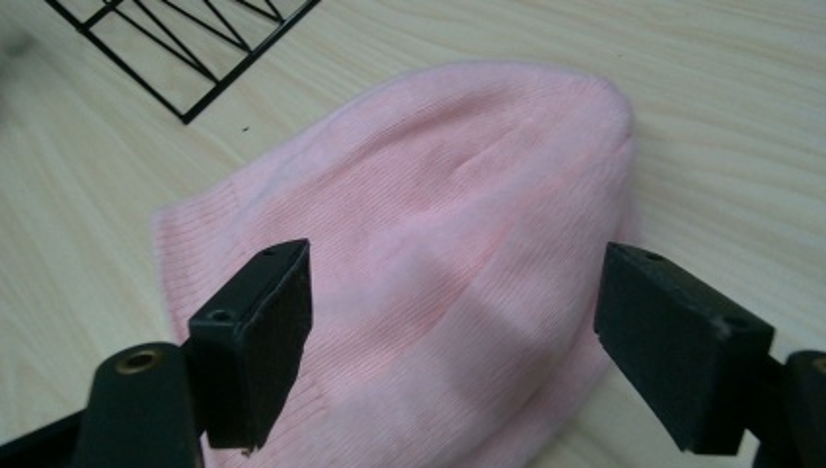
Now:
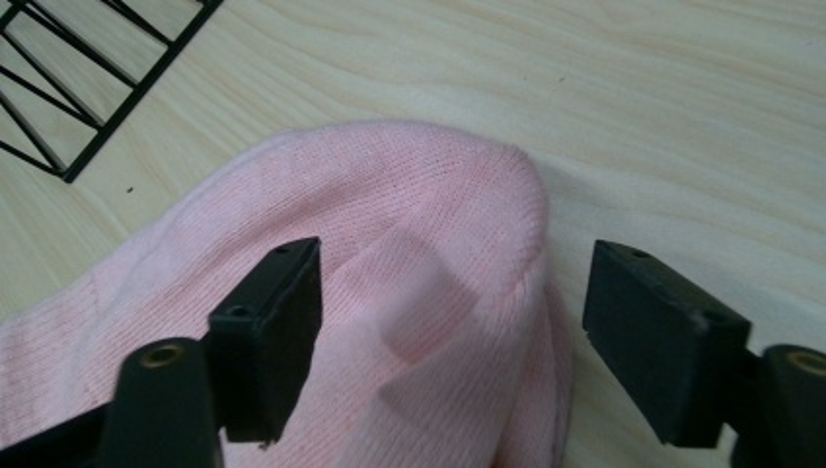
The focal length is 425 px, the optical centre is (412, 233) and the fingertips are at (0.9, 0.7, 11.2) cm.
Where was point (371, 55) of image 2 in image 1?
[462, 35]
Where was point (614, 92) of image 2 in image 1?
[661, 65]
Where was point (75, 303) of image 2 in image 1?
[216, 200]
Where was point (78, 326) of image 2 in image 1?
[222, 216]
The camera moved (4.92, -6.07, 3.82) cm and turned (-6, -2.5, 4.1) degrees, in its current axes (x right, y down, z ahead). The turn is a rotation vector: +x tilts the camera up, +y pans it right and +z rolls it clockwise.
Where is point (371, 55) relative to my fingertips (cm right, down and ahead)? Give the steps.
Same point in image 1: (462, 35)
Lens distortion: small
Corrected for the turn = (462, 35) rotated by (6, 2.5, -4.1) degrees = (467, -28)
Disparity in x = 467 - 371 = 96 px
Pixels from centre = 467 - 412 = 55 px
Depth = (focal length * move right - pixels from centre * move ahead) / disparity = (425 * 4.92 - 55 * 3.82) / 96 = (2091 - 210.1) / 96 = 1880.9 / 96 = 19.6 cm
Right of the camera = (x - centre x) * depth / focal length = (371 - 412) * 19.6 / 425 = -1.9 cm
Down from the camera = (y - centre y) * depth / focal length = (55 - 233) * 19.6 / 425 = -8.2 cm
From the fingertips = (right, down, depth) - fingertips = (-1.9, -8.2, 19.6) - (0.9, 0.7, 11.2) = (-2.8, -8.9, 8.4) cm
Would closing now pinch that exact spot? no
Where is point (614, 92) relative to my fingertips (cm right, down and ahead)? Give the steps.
Same point in image 1: (661, 65)
Lens distortion: small
Corrected for the turn = (661, 65) rotated by (6, 2.5, -4.1) degrees = (685, -14)
Disparity in y = -14 - 92 = -106 px
Pixels from centre = -14 - 233 = -247 px
Depth = (focal length * move down - pixels from centre * move ahead) / disparity = (425 * (-6.07) - (-247) * 3.82) / (-106) = (-2579.75 - (-943.54)) / (-106) = -1636.21 / (-106) = 15.4 cm
Right of the camera = (x - centre x) * depth / focal length = (614 - 412) * 15.4 / 425 = 7.3 cm
Down from the camera = (y - centre y) * depth / focal length = (92 - 233) * 15.4 / 425 = -5.1 cm
From the fingertips = (right, down, depth) - fingertips = (7.3, -5.1, 15.4) - (0.9, 0.7, 11.2) = (6.4, -5.8, 4.2) cm
Would closing now pinch that exact spot? no
